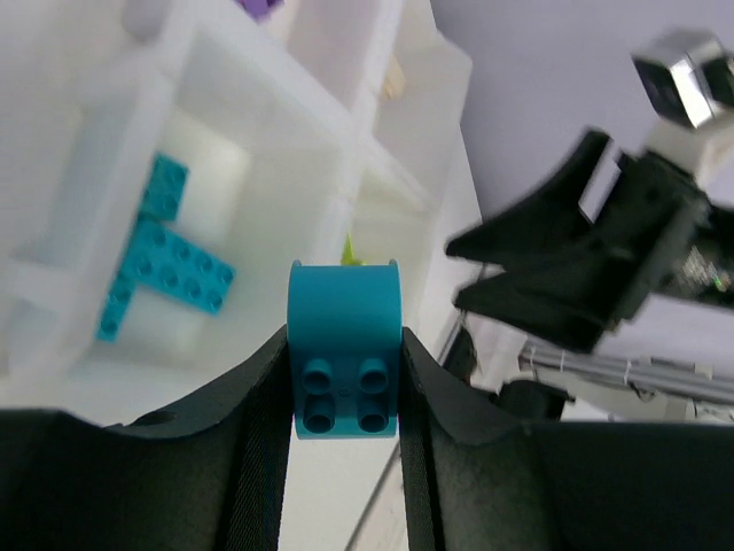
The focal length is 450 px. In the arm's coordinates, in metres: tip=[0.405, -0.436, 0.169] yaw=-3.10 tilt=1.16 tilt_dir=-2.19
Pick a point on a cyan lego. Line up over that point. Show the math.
Cyan lego: at (345, 310)
Going straight down, the gripper lands at: (138, 299)
Gap right in the picture ≈ -0.022 m, after correcting for the viewing angle (in raw pixels, the point is right of the landing spot)
Gap up in the picture ≈ 0.011 m, after correcting for the viewing angle (in raw pixels, the point is below the landing spot)
Picture right, in the arm's axes = (cos(yaw), sin(yaw)) = (cos(-3.10), sin(-3.10)) = (-0.999, -0.042)
Picture up, in the arm's axes = (-sin(yaw), cos(yaw)) = (0.042, -0.999)
Move = gap right * picture right + gap up * picture up = -0.022 * (-0.999, -0.042) + 0.011 * (0.042, -0.999) = (0.022, -0.010) m
Goal = tip + move = (0.405, -0.436) + (0.022, -0.010) = (0.427, -0.446) m
Distance to move = sqrt(0.022^2 + (-0.010)^2) = 0.024 m
Lined up already (within 0.02 m)? 0.024 >= 0.02, so no
